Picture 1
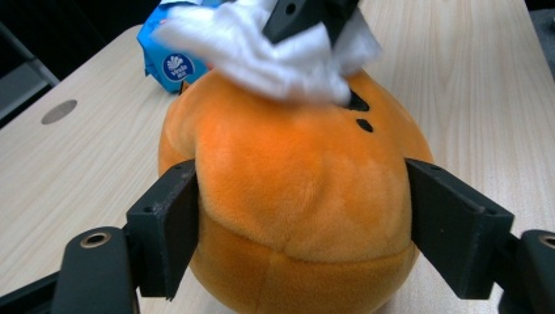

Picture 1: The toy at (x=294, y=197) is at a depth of 6.7 centimetres.
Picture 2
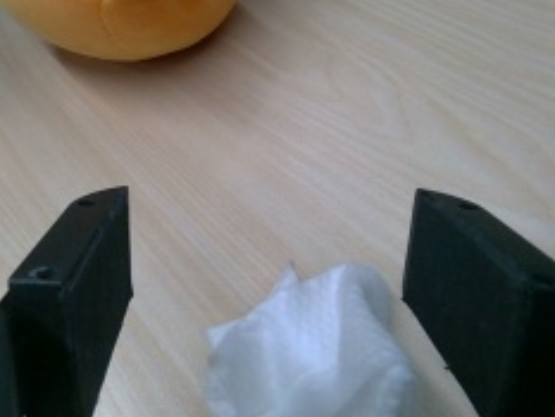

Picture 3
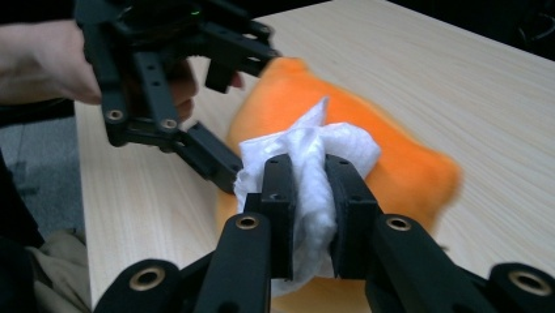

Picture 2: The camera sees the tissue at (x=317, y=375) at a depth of 14.1 centimetres.
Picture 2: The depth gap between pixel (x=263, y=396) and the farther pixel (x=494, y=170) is 6.0 centimetres.
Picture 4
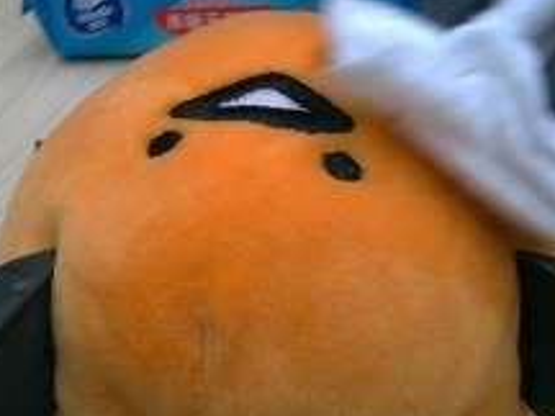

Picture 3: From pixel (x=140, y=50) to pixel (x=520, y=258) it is 28.3 centimetres.
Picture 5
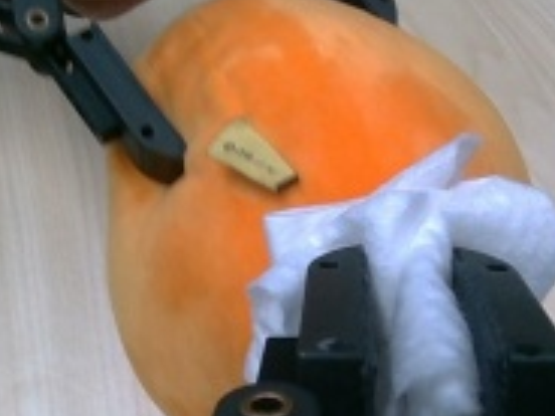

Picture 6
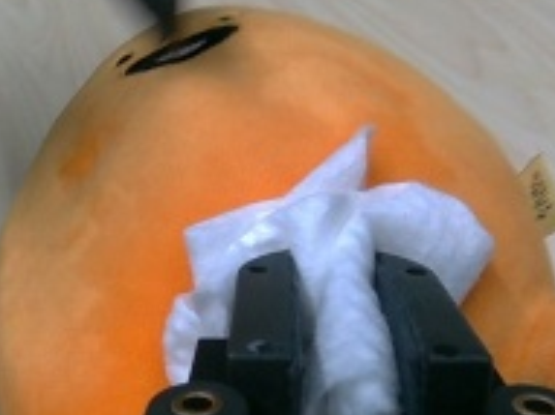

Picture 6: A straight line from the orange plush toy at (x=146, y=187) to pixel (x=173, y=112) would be 1.7 centimetres long.
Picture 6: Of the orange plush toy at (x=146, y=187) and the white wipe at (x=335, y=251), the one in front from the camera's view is the white wipe.
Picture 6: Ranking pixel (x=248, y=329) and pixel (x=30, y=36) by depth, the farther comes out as pixel (x=30, y=36).
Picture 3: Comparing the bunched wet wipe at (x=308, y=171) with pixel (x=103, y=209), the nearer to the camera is the bunched wet wipe at (x=308, y=171).
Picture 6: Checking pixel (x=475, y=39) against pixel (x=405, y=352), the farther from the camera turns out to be pixel (x=475, y=39).
